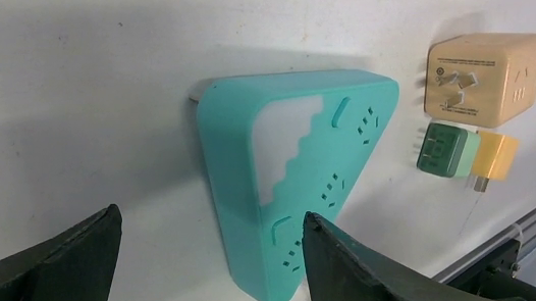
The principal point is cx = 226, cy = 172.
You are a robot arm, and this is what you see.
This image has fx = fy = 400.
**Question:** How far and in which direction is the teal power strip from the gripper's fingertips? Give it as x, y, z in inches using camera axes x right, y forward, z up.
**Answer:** [1.4, 1.1, 1.3]

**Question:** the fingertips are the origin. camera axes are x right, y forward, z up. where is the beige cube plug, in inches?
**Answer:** [7.1, 4.7, 3.3]

